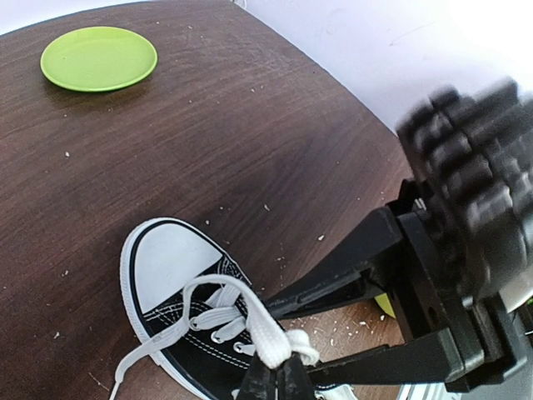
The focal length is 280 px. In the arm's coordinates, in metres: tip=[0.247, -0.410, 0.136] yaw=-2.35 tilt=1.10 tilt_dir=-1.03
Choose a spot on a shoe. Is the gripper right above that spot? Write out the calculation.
Shoe: pixel (195, 312)
Going straight down, the gripper lands at: (213, 364)
Gap right in the image: about -0.017 m
Gap up in the image: about 0.031 m
Image right, in the arm's axes = (cos(yaw), sin(yaw)) = (cos(-2.35), sin(-2.35)) = (-0.703, -0.711)
Image up, in the arm's axes = (-sin(yaw), cos(yaw)) = (0.711, -0.703)
Move = gap right * image right + gap up * image up = -0.017 * (-0.703, -0.711) + 0.031 * (0.711, -0.703) = (0.034, -0.010) m
New position = tip + move = (0.247, -0.410) + (0.034, -0.010) = (0.281, -0.420) m
Length of the move = sqrt(0.034^2 + (-0.010)^2) = 0.035 m
Lined up (within 0.02 m)? 0.035 >= 0.02, so no
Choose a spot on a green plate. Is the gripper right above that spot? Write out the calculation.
Green plate: pixel (95, 58)
Going straight down, the gripper lands at: (213, 364)
Gap right in the image: about -0.205 m
Gap up in the image: about 0.298 m
Image right, in the arm's axes = (cos(yaw), sin(yaw)) = (cos(-2.35), sin(-2.35)) = (-0.703, -0.711)
Image up, in the arm's axes = (-sin(yaw), cos(yaw)) = (0.711, -0.703)
Move = gap right * image right + gap up * image up = -0.205 * (-0.703, -0.711) + 0.298 * (0.711, -0.703) = (0.356, -0.064) m
New position = tip + move = (0.247, -0.410) + (0.356, -0.064) = (0.603, -0.474) m
Length of the move = sqrt(0.356^2 + (-0.064)^2) = 0.362 m
Lined up (within 0.02 m)? 0.362 >= 0.02, so no
